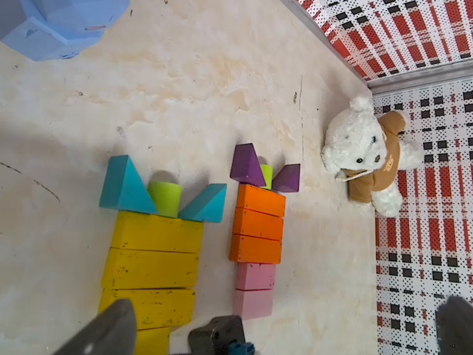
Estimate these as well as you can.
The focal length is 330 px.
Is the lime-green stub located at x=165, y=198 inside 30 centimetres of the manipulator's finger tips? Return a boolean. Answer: true
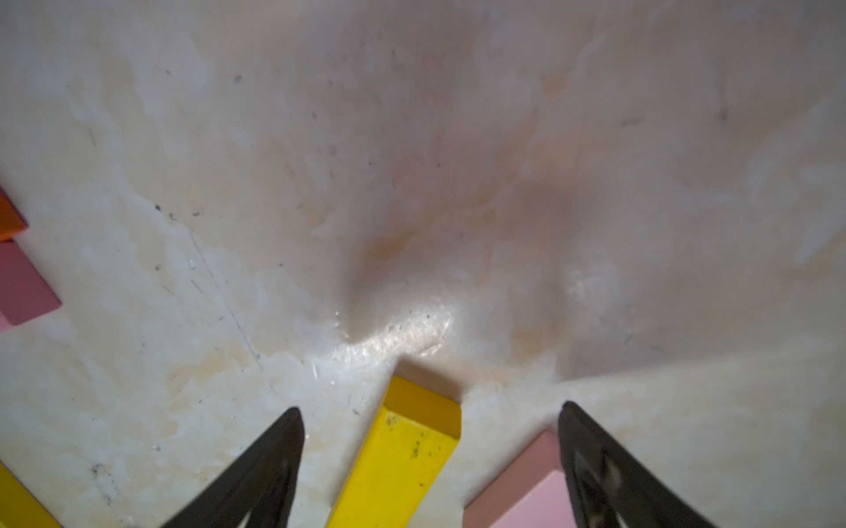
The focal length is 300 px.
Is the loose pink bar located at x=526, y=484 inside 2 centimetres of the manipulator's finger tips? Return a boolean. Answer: false
